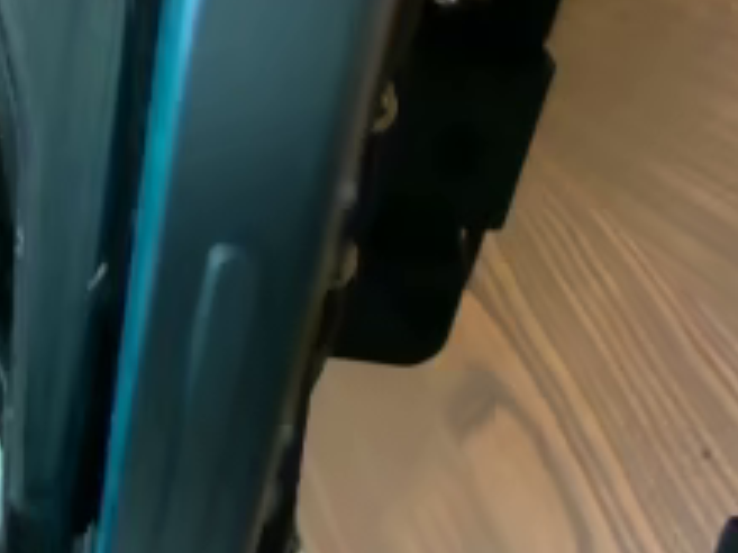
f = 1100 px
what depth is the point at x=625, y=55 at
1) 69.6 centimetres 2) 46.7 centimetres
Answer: 1
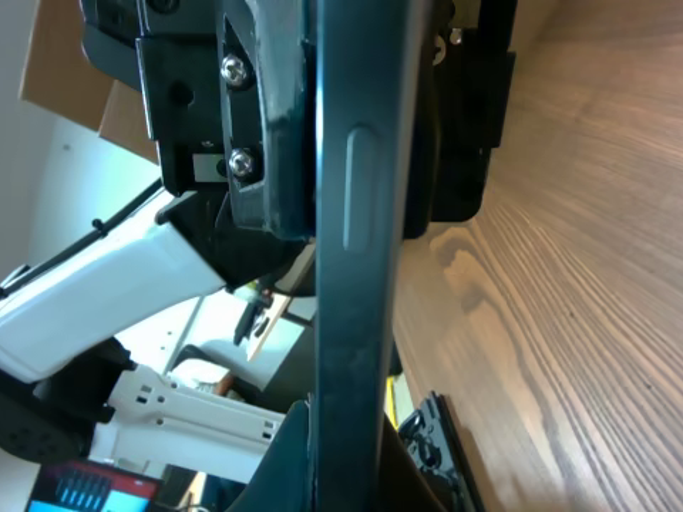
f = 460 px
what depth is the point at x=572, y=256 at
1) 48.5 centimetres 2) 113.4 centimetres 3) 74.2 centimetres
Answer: 1
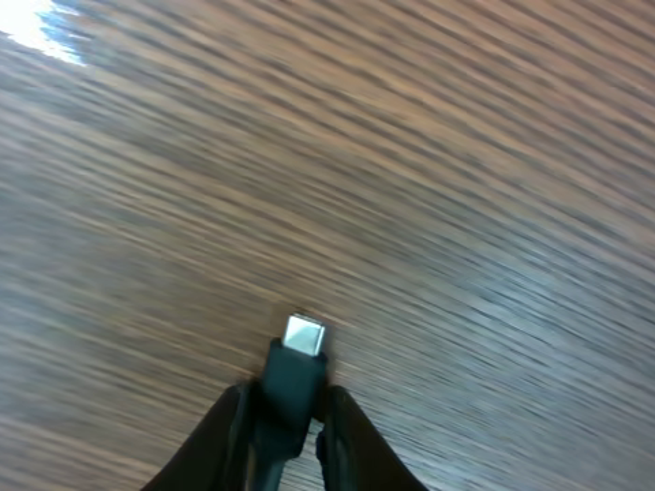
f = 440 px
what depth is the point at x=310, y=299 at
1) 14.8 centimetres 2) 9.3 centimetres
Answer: 2
